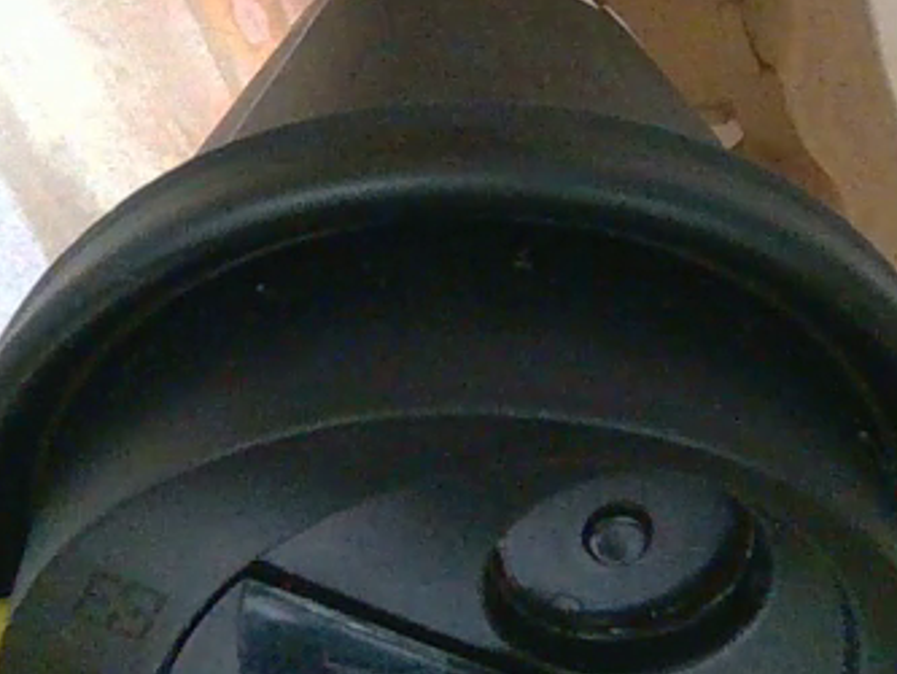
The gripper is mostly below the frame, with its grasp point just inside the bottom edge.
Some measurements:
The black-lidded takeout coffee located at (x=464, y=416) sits 4.0 cm from the gripper's fingertips.
